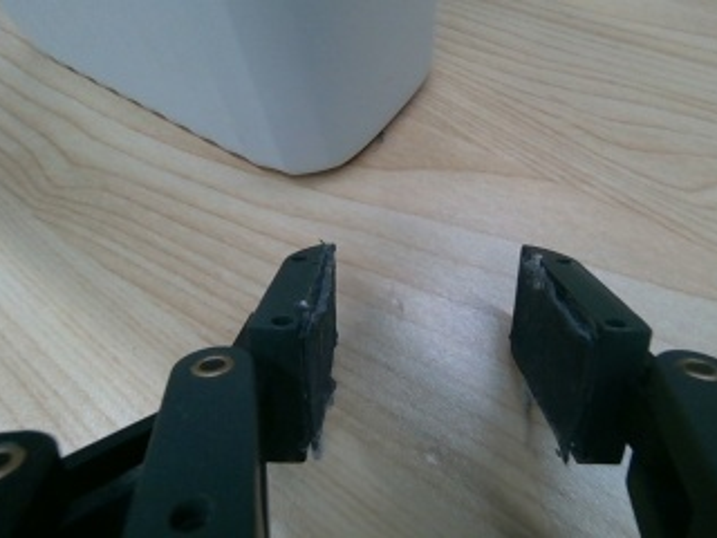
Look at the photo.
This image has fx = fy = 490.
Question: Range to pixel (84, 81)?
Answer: ~168 millimetres

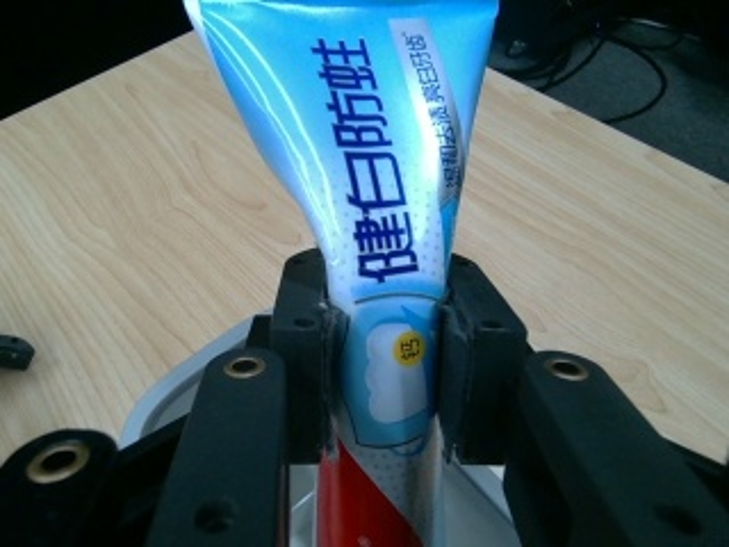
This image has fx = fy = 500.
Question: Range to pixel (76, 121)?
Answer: ~397 millimetres

